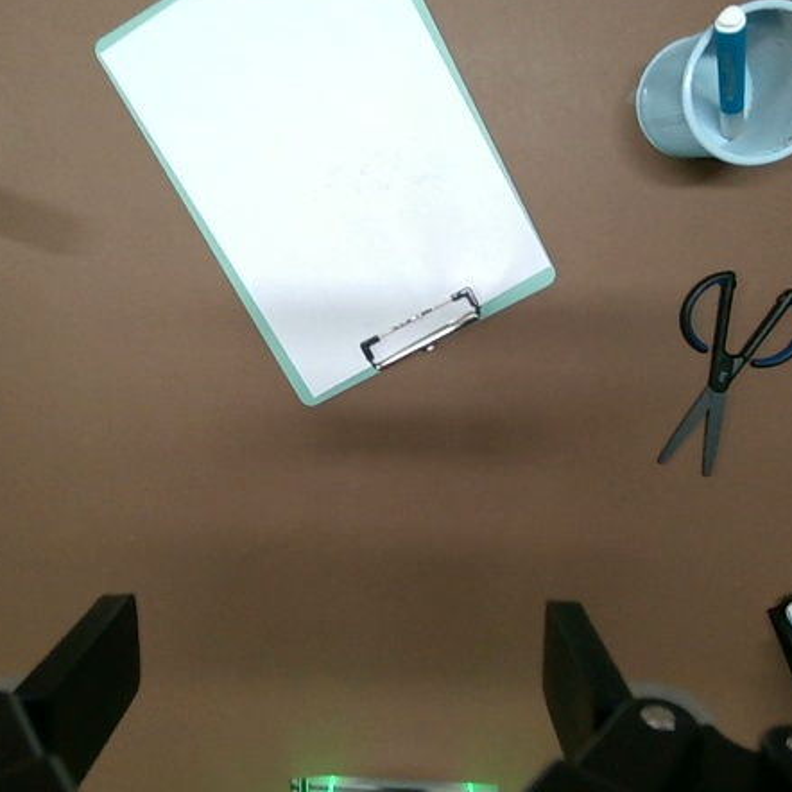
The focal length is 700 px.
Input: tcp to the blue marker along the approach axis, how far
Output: 22.9 centimetres
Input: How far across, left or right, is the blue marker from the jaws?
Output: right by 19.6 centimetres
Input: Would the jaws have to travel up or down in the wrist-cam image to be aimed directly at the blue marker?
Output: up
